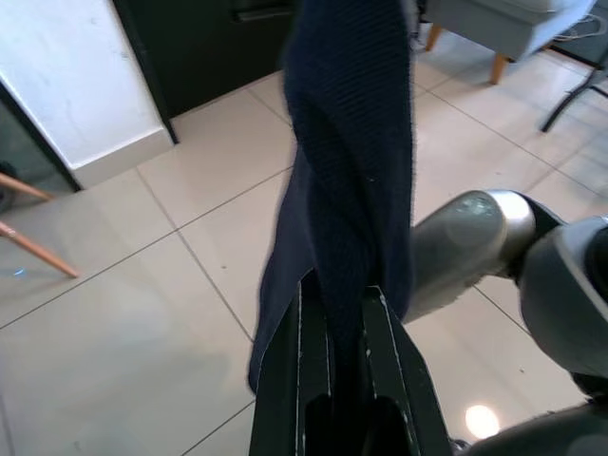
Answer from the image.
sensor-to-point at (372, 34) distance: 7.2 centimeters
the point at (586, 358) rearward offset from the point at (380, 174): 18.6 centimeters
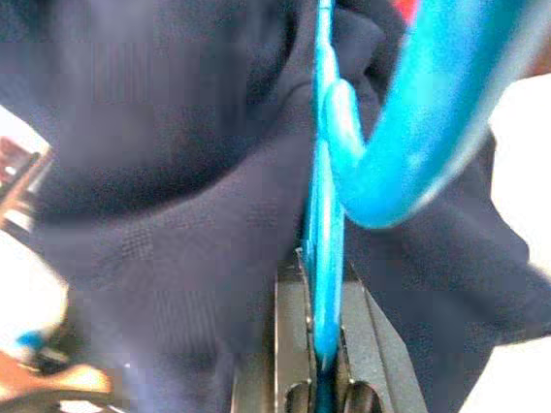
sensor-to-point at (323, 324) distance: 6.8 centimeters
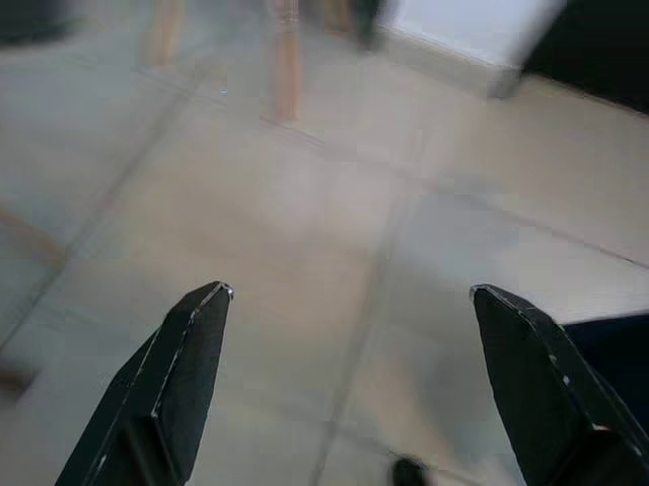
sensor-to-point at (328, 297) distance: 85.7 centimeters
